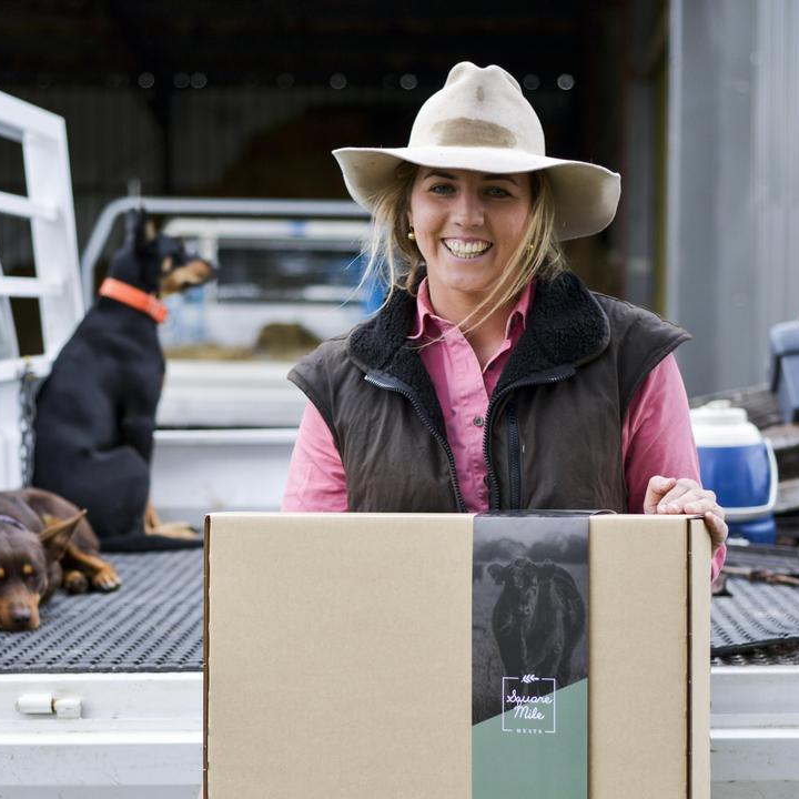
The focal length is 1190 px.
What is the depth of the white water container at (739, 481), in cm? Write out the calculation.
Endpoints: (726, 401), (751, 542)
Physical span ≈ 38.4 cm
Apparent span = √((751 - 726)² + (542 - 401)²) = 143 px
Depth = focal length × physical span / apparent span = 1190 × 38.4 / 143 = 319.6 cm
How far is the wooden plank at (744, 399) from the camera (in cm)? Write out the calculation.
Endpoints: (691, 408), (773, 394)
Physical span ≈ 28.1 cm
Apparent span = √((773 - 691)² + (408 - 394)²) = 83 px
Depth = focal length × physical span / apparent span = 1190 × 28.1 / 83 = 402.9 cm
